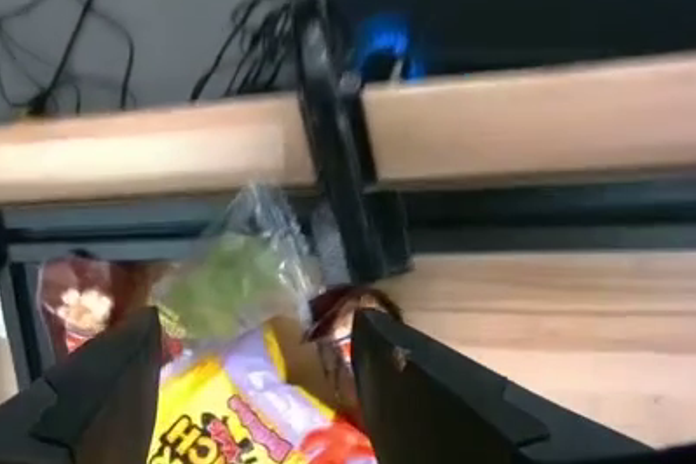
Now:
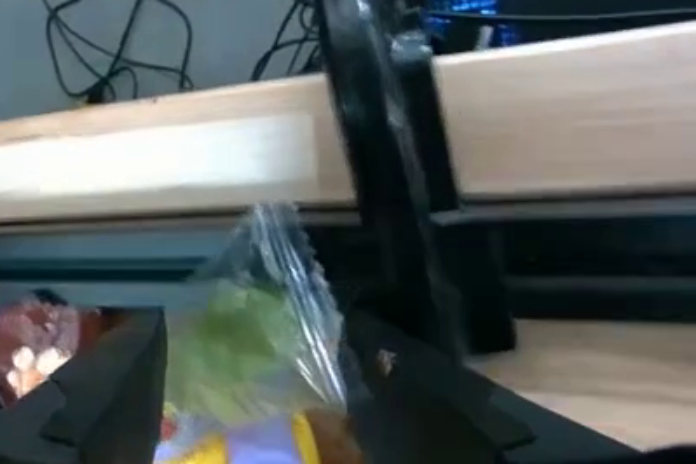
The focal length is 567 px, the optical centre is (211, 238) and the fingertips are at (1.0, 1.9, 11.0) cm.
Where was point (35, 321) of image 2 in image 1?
[77, 271]
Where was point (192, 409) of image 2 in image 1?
[197, 331]
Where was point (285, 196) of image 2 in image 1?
[260, 179]
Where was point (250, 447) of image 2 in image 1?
[237, 356]
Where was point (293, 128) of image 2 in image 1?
[268, 134]
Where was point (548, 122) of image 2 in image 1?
[434, 134]
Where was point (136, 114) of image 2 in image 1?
[143, 121]
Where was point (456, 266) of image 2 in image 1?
[377, 219]
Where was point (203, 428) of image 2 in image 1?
[202, 347]
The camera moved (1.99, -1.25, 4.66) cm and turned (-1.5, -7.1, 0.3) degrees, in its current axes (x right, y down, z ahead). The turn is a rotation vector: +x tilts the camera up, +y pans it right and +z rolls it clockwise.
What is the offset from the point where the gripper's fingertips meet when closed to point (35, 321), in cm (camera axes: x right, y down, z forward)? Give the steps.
In image 1: (77, 271)
Lens distortion: small
Corrected for the turn = (77, 271) rotated by (1.5, 7.1, -0.3) degrees = (150, 256)
Shift in x = 150 − 35 = 115 px
Pixels from centre = 150 − 211 = -61 px
Depth = (focal length × move right − pixels from centre × move ahead) / shift = (567 × 1.99 − (-61) × 4.66) / 115 = (1128.33 − (-284.26)) / 115 = 1412.59 / 115 = 12.3 cm
Right of the camera = (x − centre x) × depth / focal length = (35 − 211) × 12.3 / 567 = -3.8 cm
Down from the camera = (y − centre y) × depth / focal length = (321 − 238) × 12.3 / 567 = 1.8 cm
From the fingertips = (right, down, depth) − fingertips = (-3.8, 1.8, 12.3) − (1.0, 1.9, 11.0) = (-4.8, -0.1, 1.3) cm
If I closed now, would that point be between the fingertips? maybe
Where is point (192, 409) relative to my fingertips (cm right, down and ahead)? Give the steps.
In image 1: (197, 331)
Lens distortion: small
Corrected for the turn = (197, 331) rotated by (1.5, 7.1, -0.3) degrees = (268, 316)
Shift in y = 316 − 409 = -93 px
Pixels from centre = 316 − 238 = 78 px
Depth = (focal length × move down − pixels from centre × move ahead) / shift = (567 × (-1.25) − 78 × 4.66) / (-93) = (-708.75 − 363.48) / (-93) = -1072.23 / (-93) = 11.5 cm
Right of the camera = (x − centre x) × depth / focal length = (192 − 211) × 11.5 / 567 = -0.4 cm
Down from the camera = (y − centre y) × depth / focal length = (409 − 238) × 11.5 / 567 = 3.5 cm
From the fingertips = (right, down, depth) − fingertips = (-0.4, 3.5, 11.5) − (1.0, 1.9, 11.0) = (-1.4, 1.6, 0.5) cm
If I closed now, would that point be between the fingertips? maybe
